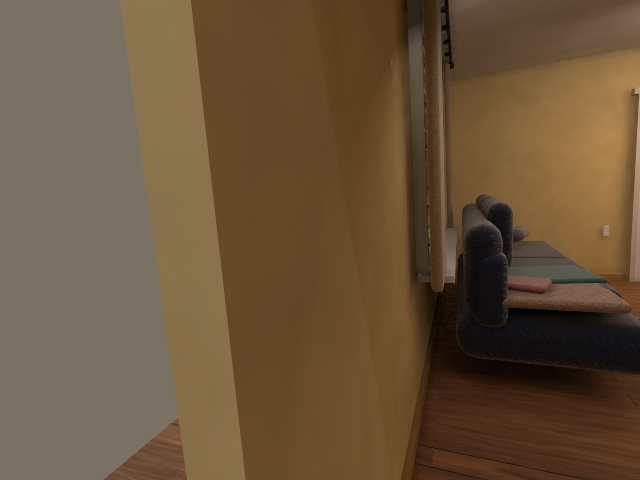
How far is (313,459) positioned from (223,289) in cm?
42.4

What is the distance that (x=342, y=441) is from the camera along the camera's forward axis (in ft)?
2.526

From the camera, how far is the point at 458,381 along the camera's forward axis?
229.6 cm

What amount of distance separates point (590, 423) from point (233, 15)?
244.7cm

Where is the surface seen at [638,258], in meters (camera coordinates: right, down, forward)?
(3.796, 0.221, 4.047)

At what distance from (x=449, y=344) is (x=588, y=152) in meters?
3.231

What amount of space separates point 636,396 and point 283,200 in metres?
2.629

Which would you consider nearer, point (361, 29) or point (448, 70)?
point (361, 29)

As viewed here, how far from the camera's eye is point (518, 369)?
7.834 ft

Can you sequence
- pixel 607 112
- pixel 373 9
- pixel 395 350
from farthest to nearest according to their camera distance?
pixel 607 112, pixel 395 350, pixel 373 9

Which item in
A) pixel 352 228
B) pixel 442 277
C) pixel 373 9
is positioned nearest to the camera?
pixel 352 228

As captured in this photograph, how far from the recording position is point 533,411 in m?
1.948

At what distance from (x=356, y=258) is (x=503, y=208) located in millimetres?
1770

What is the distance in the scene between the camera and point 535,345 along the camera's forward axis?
200.8 cm

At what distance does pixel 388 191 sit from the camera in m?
1.306

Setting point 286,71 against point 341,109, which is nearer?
point 286,71

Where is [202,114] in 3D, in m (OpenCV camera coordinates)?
(-0.127, -0.136, 0.368)

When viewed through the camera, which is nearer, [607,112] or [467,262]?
[467,262]

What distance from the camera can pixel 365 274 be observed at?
3.200 feet

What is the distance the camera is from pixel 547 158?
433.0 cm

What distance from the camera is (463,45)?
3.440 metres

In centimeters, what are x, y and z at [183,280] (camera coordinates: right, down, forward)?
(-16.7, 5.0, 41.6)

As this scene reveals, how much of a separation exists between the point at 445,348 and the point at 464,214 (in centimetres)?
130.3
